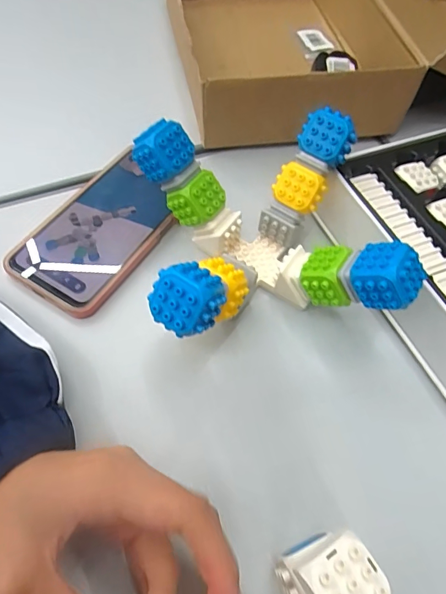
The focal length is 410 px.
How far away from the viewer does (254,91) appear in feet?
1.141

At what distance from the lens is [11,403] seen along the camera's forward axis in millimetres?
226

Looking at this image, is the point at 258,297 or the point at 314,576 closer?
the point at 314,576

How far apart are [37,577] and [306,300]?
0.725 feet

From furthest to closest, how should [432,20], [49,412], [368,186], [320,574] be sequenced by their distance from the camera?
[432,20]
[368,186]
[49,412]
[320,574]

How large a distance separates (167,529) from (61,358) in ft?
0.532

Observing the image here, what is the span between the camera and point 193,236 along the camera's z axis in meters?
0.324

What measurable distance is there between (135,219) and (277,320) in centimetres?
14.2

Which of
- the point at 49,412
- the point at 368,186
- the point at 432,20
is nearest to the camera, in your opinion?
the point at 49,412

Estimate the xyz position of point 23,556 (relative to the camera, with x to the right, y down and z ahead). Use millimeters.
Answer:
(-80, 105, 165)

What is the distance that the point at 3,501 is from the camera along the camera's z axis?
0.593ft

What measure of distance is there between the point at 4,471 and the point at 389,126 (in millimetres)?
424

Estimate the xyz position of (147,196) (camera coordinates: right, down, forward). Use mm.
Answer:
(-63, -84, 343)

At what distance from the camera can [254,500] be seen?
0.248m

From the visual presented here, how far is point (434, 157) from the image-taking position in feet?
1.139

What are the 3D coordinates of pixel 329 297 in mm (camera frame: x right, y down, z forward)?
(71, 1, 270)

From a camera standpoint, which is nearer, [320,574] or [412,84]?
[320,574]

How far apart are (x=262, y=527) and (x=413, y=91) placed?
15.06 inches

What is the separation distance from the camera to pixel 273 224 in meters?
0.313

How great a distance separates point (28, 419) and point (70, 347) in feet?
0.247

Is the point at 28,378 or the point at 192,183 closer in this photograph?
the point at 28,378

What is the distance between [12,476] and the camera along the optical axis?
18.9cm

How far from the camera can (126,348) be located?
29.4cm
